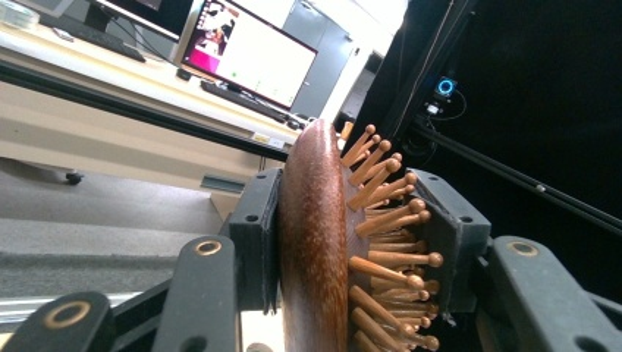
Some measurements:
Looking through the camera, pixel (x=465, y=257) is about 7.9 centimetres away.
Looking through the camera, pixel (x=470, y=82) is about 135.2 centimetres away.
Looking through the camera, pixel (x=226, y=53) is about 152.8 centimetres away.
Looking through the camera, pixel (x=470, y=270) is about 8.0 centimetres away.
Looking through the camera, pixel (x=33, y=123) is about 102.8 centimetres away.
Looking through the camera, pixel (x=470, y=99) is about 134.5 centimetres away.
